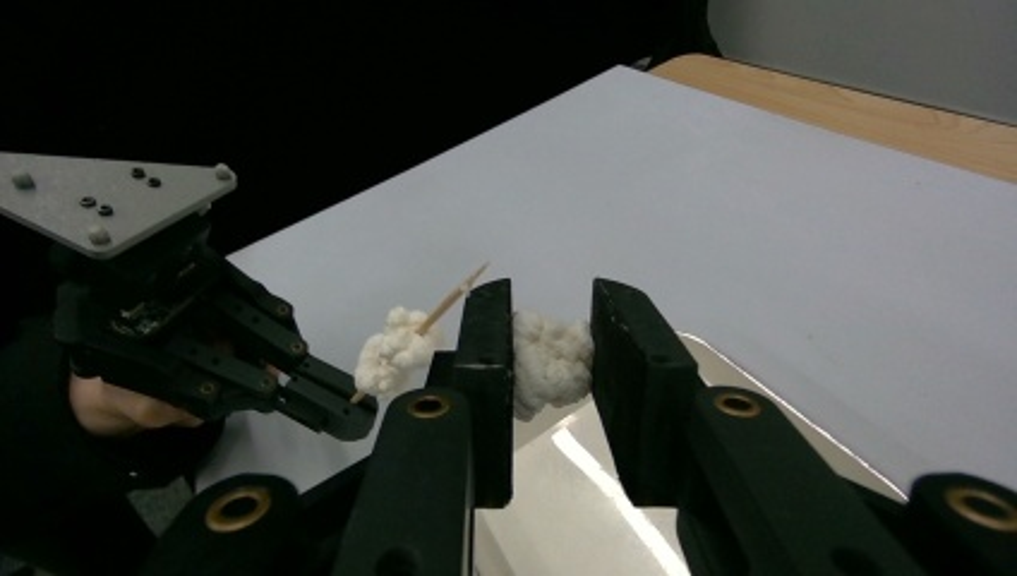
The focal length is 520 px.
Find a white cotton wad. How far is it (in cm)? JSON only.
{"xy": [552, 344], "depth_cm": 9.2}
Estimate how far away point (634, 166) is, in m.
0.419
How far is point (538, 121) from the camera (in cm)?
52.2
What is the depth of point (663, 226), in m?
0.356
